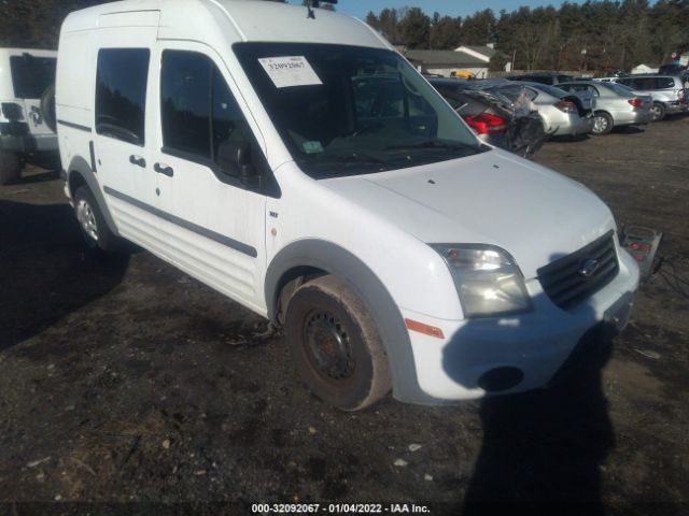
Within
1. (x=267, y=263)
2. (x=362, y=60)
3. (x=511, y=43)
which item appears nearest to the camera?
(x=267, y=263)

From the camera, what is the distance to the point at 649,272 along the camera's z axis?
4.42 meters

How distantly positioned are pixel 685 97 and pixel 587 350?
68.1ft

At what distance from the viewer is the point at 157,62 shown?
3.66 meters

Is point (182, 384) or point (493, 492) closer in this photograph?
point (493, 492)

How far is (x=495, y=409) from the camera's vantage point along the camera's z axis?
3.09 m

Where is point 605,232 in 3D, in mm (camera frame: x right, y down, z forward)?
(1475, -143, 3016)

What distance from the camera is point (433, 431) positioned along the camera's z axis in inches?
115

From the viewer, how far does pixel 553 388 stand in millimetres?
3254

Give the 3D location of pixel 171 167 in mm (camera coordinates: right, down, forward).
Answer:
(-1173, -618, 3625)

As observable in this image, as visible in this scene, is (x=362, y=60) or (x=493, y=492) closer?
(x=493, y=492)

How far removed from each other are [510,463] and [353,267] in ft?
4.15

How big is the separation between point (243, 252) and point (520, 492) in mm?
1992

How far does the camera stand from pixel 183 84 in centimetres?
349

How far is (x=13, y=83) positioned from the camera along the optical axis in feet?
26.5

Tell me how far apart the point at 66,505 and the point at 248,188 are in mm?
1801

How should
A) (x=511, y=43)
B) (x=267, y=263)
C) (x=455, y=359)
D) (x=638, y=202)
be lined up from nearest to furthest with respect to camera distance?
(x=455, y=359), (x=267, y=263), (x=638, y=202), (x=511, y=43)

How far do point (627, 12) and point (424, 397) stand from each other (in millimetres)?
86417

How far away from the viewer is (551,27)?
6844 centimetres

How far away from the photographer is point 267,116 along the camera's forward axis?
2.96m

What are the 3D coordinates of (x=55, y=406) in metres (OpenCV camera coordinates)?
(-1.67, 0.86, 3.09)

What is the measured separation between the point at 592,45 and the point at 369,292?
223ft

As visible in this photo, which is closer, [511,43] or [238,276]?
[238,276]
